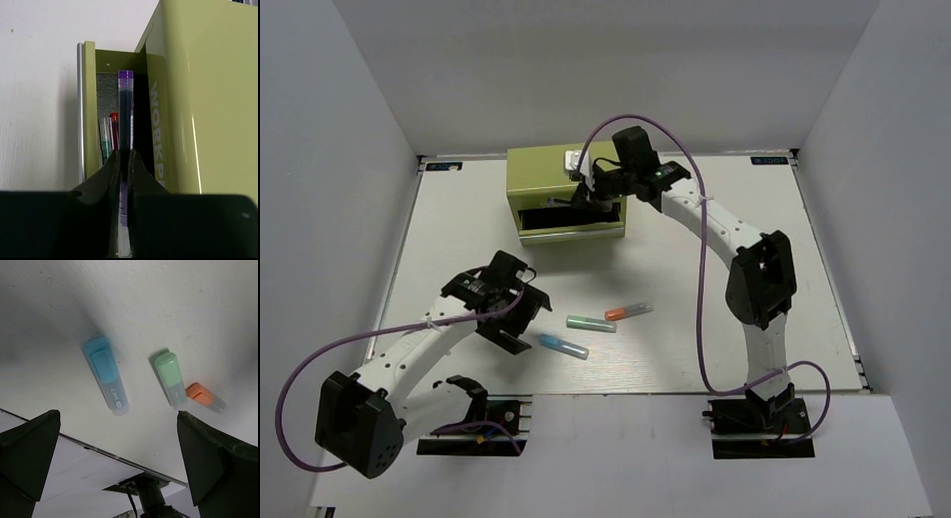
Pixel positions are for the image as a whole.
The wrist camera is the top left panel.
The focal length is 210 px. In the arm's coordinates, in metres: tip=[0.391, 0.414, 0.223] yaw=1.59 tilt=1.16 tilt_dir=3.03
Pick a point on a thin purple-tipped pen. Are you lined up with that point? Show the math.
Thin purple-tipped pen: at (125, 102)
Going straight down, the gripper lands at: (126, 155)
Offset right in the picture ≈ -0.008 m
Offset up in the picture ≈ 0.029 m
Picture right, in the arm's axes = (cos(yaw), sin(yaw)) = (cos(1.59), sin(1.59)) = (-0.019, 1.000)
Picture up, in the arm's axes = (-sin(yaw), cos(yaw)) = (-1.000, -0.019)
Move = offset right · picture right + offset up · picture up = -0.008 · (-0.019, 1.000) + 0.029 · (-1.000, -0.019) = (-0.029, -0.009) m
Goal = tip + move = (0.391, 0.414) + (-0.029, -0.009) = (0.362, 0.405) m
Length of the move = √((-0.029)² + (-0.009)²) = 0.030 m
Lined up (within 0.02 m)? 0.030 ≥ 0.02, so no
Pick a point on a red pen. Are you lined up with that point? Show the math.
Red pen: at (114, 126)
Going straight down, the gripper lands at: (126, 155)
Offset right in the picture ≈ 0.011 m (as if seen from straight overhead; perspective puts the point's pixel left of the landing spot)
Offset up in the picture ≈ 0.051 m
Picture right, in the arm's axes = (cos(yaw), sin(yaw)) = (cos(1.59), sin(1.59)) = (-0.019, 1.000)
Picture up, in the arm's axes = (-sin(yaw), cos(yaw)) = (-1.000, -0.019)
Move = offset right · picture right + offset up · picture up = 0.011 · (-0.019, 1.000) + 0.051 · (-1.000, -0.019) = (-0.051, 0.010) m
Goal = tip + move = (0.391, 0.414) + (-0.051, 0.010) = (0.340, 0.424) m
Length of the move = √((-0.051)² + 0.010²) = 0.052 m
Lined up (within 0.02 m)? 0.052 ≥ 0.02, so no
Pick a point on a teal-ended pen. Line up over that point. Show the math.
Teal-ended pen: at (104, 141)
Going straight down, the gripper lands at: (126, 155)
Offset right in the picture ≈ 0.000 m
Offset up in the picture ≈ 0.032 m
Picture right, in the arm's axes = (cos(yaw), sin(yaw)) = (cos(1.59), sin(1.59)) = (-0.019, 1.000)
Picture up, in the arm's axes = (-sin(yaw), cos(yaw)) = (-1.000, -0.019)
Move = offset right · picture right + offset up · picture up = 0.000 · (-0.019, 1.000) + 0.032 · (-1.000, -0.019) = (-0.032, -0.001) m
Goal = tip + move = (0.391, 0.414) + (-0.032, -0.001) = (0.359, 0.413) m
Length of the move = √((-0.032)² + (-0.001)²) = 0.032 m
Lined up to begin with (within 0.02 m)? 0.032 ≥ 0.02, so no
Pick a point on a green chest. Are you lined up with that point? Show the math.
Green chest: at (216, 97)
Going straight down, the gripper lands at: (126, 155)
Offset right in the picture ≈ 0.073 m
Offset up in the picture ≈ 0.052 m
Picture right, in the arm's axes = (cos(yaw), sin(yaw)) = (cos(1.59), sin(1.59)) = (-0.019, 1.000)
Picture up, in the arm's axes = (-sin(yaw), cos(yaw)) = (-1.000, -0.019)
Move = offset right · picture right + offset up · picture up = 0.073 · (-0.019, 1.000) + 0.052 · (-1.000, -0.019) = (-0.053, 0.072) m
Goal = tip + move = (0.391, 0.414) + (-0.053, 0.072) = (0.338, 0.486) m
Length of the move = √((-0.053)² + 0.072²) = 0.089 m
Lined up (within 0.02 m)? 0.089 ≥ 0.02, so no
